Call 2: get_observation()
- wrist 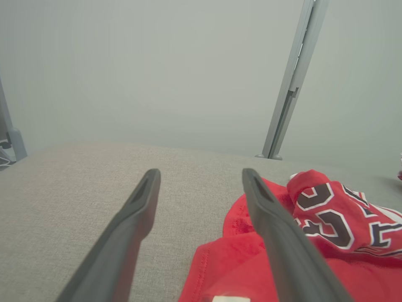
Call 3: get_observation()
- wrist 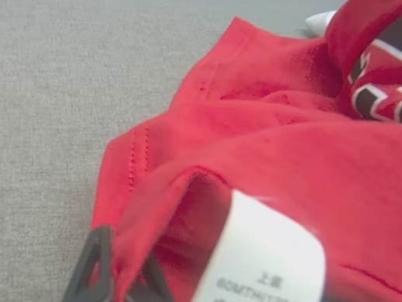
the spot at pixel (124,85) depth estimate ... 21.7cm
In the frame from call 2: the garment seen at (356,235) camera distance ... 18.9cm
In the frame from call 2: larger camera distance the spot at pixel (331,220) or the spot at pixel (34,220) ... the spot at pixel (34,220)
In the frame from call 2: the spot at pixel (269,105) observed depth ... 73.0cm
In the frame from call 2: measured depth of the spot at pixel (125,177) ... 34.4cm
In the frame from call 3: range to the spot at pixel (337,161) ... 11.5cm
